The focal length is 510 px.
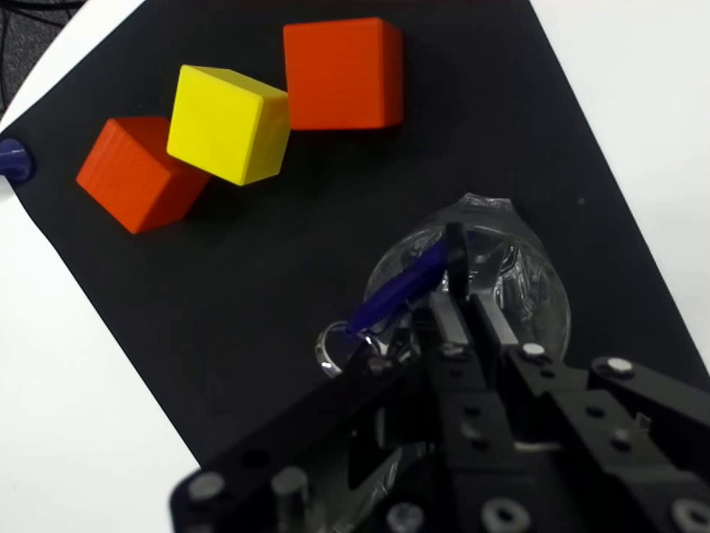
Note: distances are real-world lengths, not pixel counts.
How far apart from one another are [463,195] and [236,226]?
0.154 meters

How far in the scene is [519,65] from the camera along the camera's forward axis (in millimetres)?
267

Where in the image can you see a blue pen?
[404,285]

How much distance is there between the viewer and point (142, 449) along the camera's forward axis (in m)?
0.443

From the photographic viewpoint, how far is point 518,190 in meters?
0.286

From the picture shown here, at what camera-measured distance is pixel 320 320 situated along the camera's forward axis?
350mm

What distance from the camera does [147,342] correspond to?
40.2 cm

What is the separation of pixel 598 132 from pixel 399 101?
107 millimetres

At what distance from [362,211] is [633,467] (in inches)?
9.82

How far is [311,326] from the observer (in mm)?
353

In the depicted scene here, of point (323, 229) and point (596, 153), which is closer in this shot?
point (596, 153)

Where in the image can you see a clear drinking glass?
(552, 303)

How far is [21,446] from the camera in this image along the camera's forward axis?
19.31 inches

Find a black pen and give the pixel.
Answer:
[457, 255]

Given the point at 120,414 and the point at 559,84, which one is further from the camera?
the point at 120,414

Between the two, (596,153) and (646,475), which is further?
(596,153)

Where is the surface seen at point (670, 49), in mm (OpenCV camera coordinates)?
(155, -107, 246)

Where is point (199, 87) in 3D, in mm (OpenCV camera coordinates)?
(-82, -94, 268)

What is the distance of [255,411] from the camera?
1.285 feet

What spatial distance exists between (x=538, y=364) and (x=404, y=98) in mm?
206
